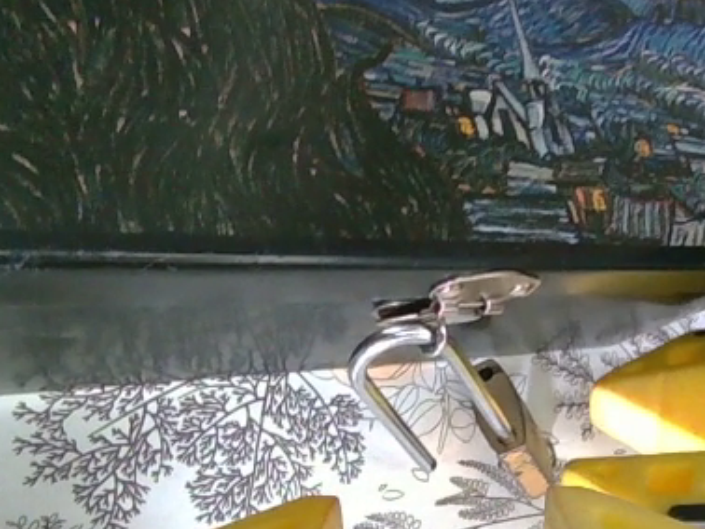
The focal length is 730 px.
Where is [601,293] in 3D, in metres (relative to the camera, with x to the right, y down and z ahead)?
(0.055, 0.006, 0.156)

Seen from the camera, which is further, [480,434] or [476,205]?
[480,434]

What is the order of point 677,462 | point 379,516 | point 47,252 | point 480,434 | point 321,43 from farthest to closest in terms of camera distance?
1. point 480,434
2. point 379,516
3. point 677,462
4. point 321,43
5. point 47,252

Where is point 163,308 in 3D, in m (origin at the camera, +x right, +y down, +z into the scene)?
(-0.030, 0.007, 0.121)

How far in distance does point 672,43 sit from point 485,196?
0.274ft

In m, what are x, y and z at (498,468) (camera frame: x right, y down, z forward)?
(0.043, 0.060, 0.209)

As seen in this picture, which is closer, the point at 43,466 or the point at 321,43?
the point at 321,43

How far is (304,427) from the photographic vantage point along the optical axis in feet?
0.62

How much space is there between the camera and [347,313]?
139 millimetres

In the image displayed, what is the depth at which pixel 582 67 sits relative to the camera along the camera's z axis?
154 mm

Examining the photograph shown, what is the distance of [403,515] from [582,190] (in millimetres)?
102

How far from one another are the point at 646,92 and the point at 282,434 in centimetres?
12.2

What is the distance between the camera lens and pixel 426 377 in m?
0.21

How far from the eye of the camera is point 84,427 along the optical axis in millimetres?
169

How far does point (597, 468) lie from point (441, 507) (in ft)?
0.17

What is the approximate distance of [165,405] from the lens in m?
0.18

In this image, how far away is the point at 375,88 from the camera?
126 millimetres

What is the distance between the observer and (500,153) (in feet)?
0.44

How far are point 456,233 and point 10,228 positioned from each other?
0.07 meters

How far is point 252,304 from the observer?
0.412 feet

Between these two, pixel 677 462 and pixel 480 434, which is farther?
pixel 480 434

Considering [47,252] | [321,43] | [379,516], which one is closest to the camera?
[47,252]

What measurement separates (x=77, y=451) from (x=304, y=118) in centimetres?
9.6
